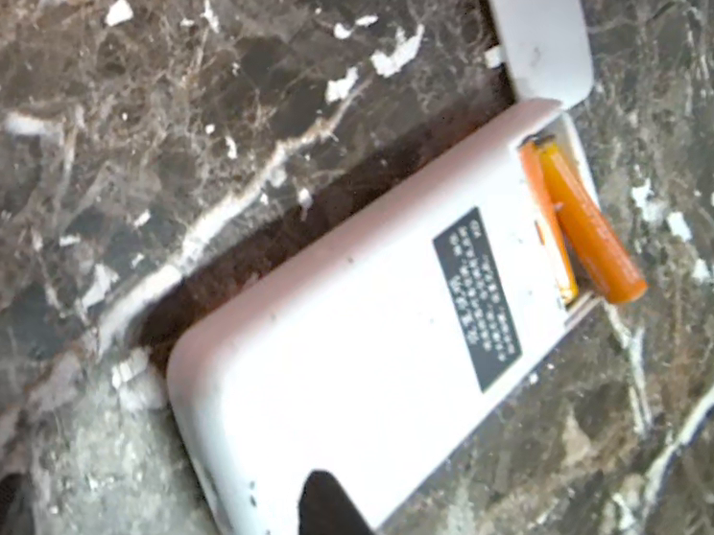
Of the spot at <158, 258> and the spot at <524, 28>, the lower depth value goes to the spot at <158, 258>.
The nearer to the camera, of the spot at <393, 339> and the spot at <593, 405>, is the spot at <393, 339>.
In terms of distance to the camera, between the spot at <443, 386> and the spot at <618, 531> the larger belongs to the spot at <618, 531>.
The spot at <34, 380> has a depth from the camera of 11.3 centimeters.
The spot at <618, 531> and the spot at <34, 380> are 19.9 centimeters apart.
